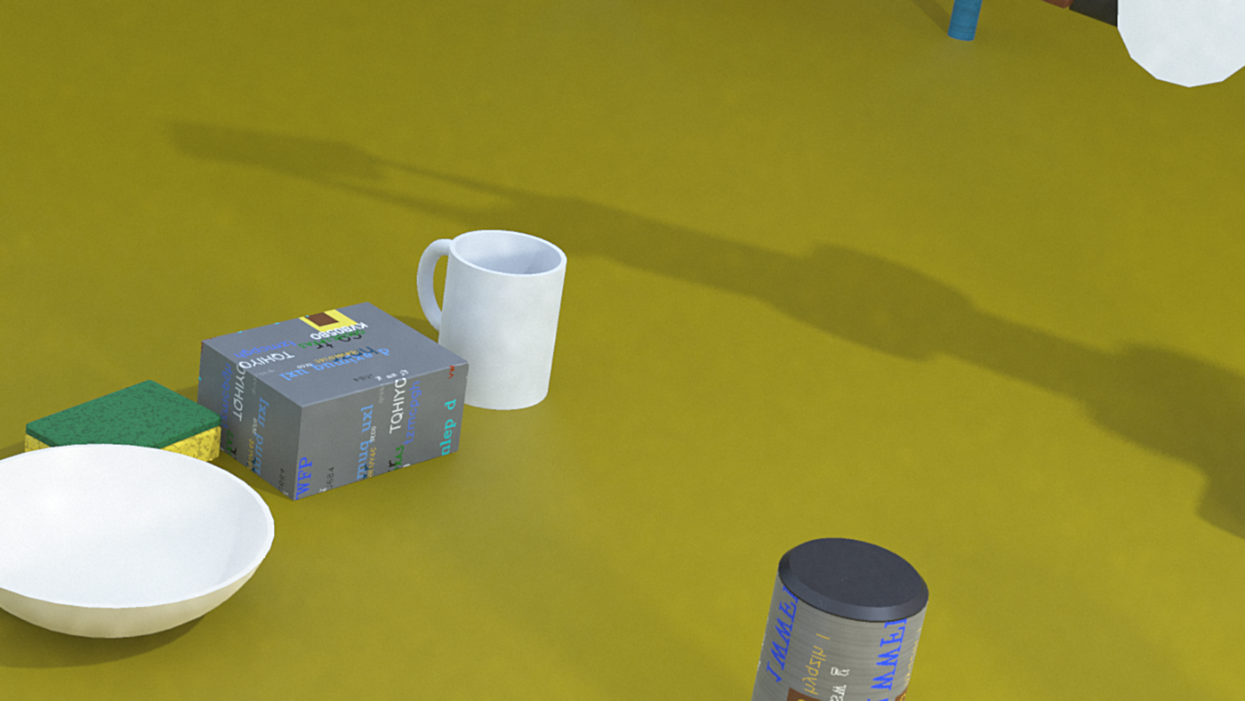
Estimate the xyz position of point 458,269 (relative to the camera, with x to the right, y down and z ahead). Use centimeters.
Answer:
(-9.7, -4.8, 128.1)

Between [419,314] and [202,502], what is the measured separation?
1.114 ft

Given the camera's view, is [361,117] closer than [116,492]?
No

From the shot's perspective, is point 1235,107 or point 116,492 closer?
point 116,492

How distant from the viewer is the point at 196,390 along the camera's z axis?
127.0 cm

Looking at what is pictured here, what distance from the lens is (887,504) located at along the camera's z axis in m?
1.26

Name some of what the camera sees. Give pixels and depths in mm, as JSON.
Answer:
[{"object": "bowl", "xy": [124, 538], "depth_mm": 1095}, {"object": "box", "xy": [333, 398], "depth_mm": 1158}]

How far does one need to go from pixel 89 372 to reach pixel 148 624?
0.32 m

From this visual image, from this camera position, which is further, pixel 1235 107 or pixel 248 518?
pixel 1235 107

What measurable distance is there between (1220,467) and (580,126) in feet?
2.14

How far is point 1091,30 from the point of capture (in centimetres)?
236.0

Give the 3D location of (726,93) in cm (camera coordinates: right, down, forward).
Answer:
(9.4, -23.2, 195.4)

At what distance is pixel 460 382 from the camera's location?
1.23 m

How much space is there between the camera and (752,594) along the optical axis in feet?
3.77

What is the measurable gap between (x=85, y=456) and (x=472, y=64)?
2.914ft

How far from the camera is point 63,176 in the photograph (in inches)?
60.72

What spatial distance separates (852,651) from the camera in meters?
0.91

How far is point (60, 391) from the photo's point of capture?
1.24 m
